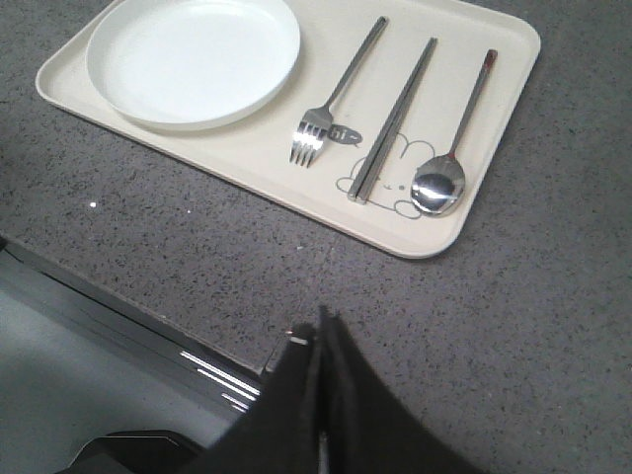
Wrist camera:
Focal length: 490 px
48 cm — is the point at (34, 217) closer than that to the camera? (yes/no)
Yes.
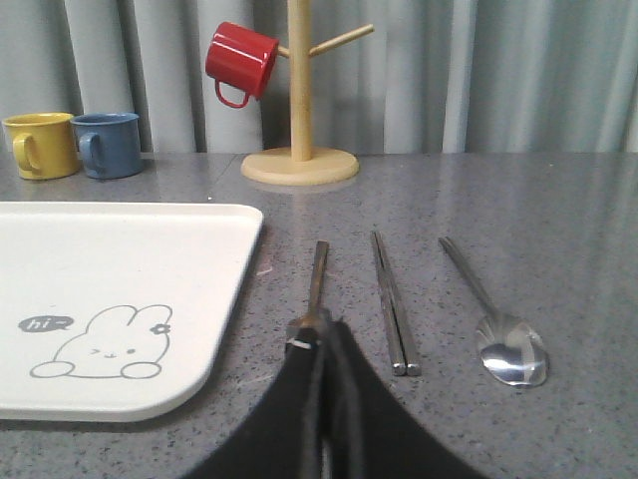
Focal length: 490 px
29 cm — is the point at (121, 73) closer than that to the camera? (yes/no)
No.
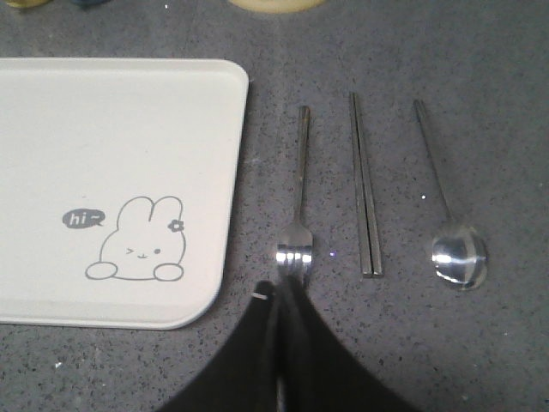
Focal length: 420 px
60 cm — is the point at (61, 293) closer than that to the camera? (yes/no)
Yes.
